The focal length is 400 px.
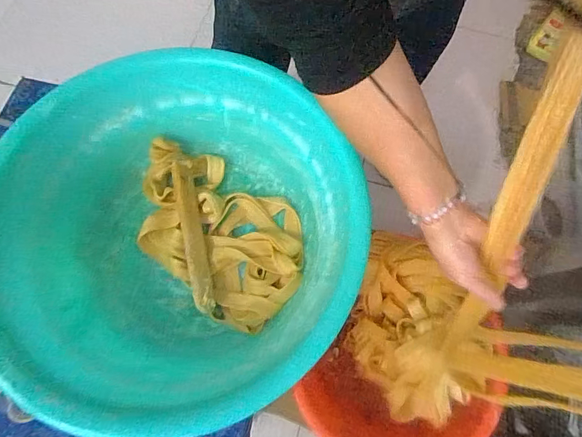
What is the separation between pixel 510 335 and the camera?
519 mm

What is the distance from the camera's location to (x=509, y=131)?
1.10 meters

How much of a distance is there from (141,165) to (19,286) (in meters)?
0.22

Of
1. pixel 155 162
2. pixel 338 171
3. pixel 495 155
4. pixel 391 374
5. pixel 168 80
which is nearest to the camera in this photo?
pixel 338 171

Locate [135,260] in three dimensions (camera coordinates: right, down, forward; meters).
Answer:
(-0.221, 0.057, 0.594)

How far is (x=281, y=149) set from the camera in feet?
1.89

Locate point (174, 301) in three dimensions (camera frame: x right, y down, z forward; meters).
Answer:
(-0.160, 0.112, 0.577)

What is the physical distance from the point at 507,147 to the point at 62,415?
1133 millimetres

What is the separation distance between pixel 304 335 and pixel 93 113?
392mm

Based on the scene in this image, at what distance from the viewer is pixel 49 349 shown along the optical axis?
45.9 cm

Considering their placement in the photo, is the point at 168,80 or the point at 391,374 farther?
the point at 391,374

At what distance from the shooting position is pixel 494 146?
1.11 metres

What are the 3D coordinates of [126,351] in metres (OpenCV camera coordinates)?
(-0.195, 0.155, 0.508)

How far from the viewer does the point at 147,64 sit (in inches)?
20.16

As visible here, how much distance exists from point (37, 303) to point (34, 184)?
139 millimetres

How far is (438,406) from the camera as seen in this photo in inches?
30.88

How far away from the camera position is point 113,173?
582mm

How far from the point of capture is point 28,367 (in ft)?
1.39

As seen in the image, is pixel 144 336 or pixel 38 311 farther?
pixel 144 336

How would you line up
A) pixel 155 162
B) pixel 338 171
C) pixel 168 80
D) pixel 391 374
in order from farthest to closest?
1. pixel 391 374
2. pixel 155 162
3. pixel 168 80
4. pixel 338 171

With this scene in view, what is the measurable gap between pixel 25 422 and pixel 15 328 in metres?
0.15

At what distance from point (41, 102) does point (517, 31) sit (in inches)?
50.41
